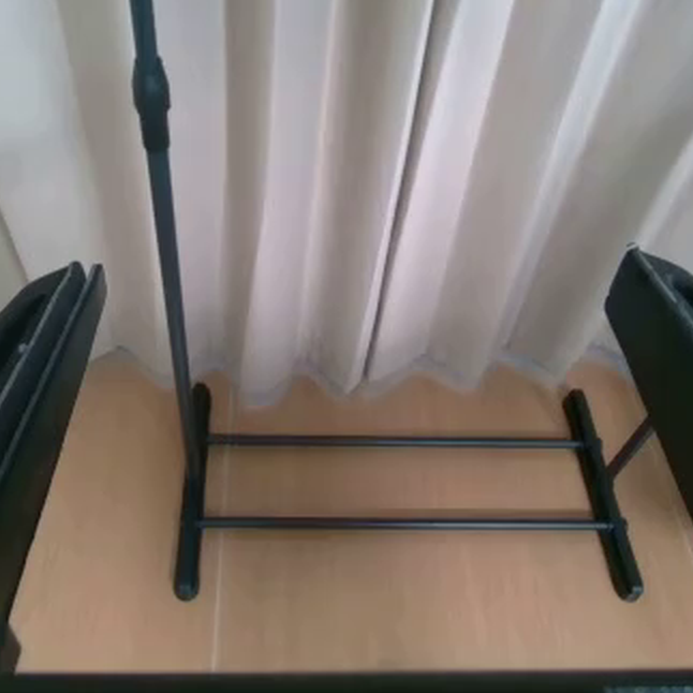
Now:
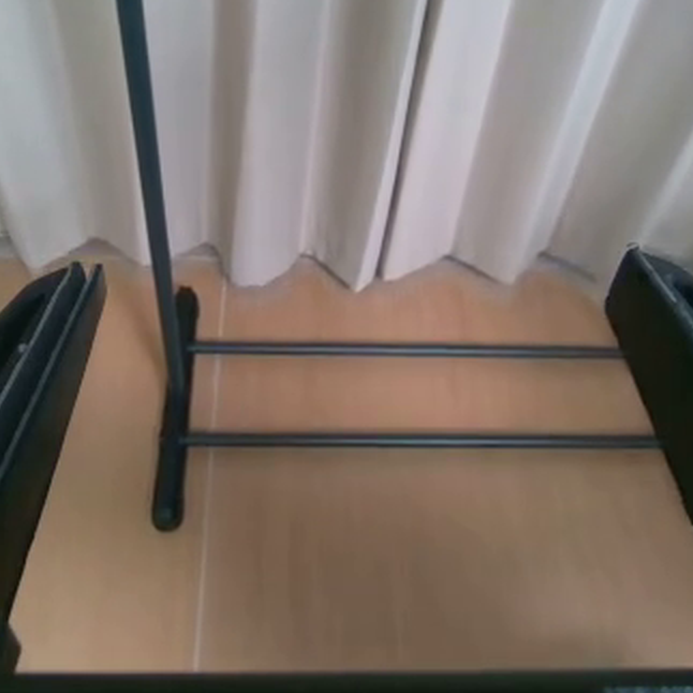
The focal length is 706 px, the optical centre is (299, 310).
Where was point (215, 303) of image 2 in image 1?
[225, 404]
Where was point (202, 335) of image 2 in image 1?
[215, 430]
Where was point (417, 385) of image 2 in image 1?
[396, 474]
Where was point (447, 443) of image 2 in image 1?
[419, 527]
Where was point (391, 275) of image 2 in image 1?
[376, 376]
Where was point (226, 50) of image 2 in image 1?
[241, 219]
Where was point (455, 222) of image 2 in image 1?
[431, 332]
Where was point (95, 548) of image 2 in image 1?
[129, 617]
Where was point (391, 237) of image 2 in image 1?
[376, 349]
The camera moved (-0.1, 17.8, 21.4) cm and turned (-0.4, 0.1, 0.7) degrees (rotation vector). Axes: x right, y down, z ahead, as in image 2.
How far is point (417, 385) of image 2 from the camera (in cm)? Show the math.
Match in image 1: (396, 474)
Lens distortion: small
Without the rotation = (396, 474) rotated by (0.4, -0.1, -0.7) degrees = (397, 468)
Shift in y = 468 - 385 = 83 px
Pixels from centre = 468 - 310 = 158 px
Depth = (focal length * move down - pixels from centre * move ahead) / shift = (706 * 17.8 - 158 * 21.4) / 83 = (12566.8 - 3381.2) / 83 = 9185.6 / 83 = 110.7 cm
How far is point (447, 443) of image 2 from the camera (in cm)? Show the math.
Match in image 1: (419, 527)
Lens distortion: small
Without the rotation = (419, 527) rotated by (0.4, -0.1, -0.7) degrees = (420, 520)
Shift in y = 520 - 443 = 77 px
Pixels from centre = 520 - 310 = 210 px
Depth = (focal length * move down - pixels from centre * move ahead) / shift = (706 * 17.8 - 210 * 21.4) / 77 = (12566.8 - 4494) / 77 = 8072.8 / 77 = 104.8 cm
